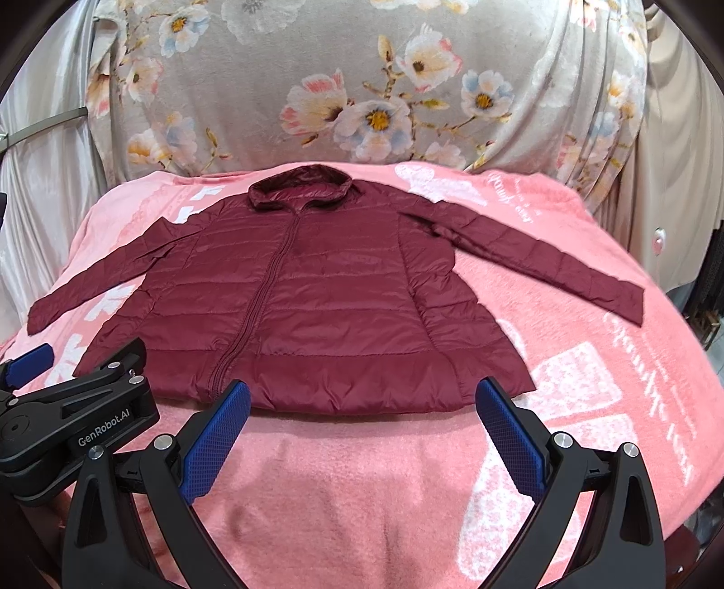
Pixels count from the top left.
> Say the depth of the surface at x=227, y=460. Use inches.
around 7.2 in
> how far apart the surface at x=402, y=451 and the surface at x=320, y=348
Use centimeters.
around 11.4 cm
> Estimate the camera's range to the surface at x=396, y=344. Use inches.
around 10.1 in
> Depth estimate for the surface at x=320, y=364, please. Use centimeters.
around 22.6 cm
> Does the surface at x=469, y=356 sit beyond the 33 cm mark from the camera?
no
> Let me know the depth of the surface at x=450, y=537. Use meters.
around 0.140 m
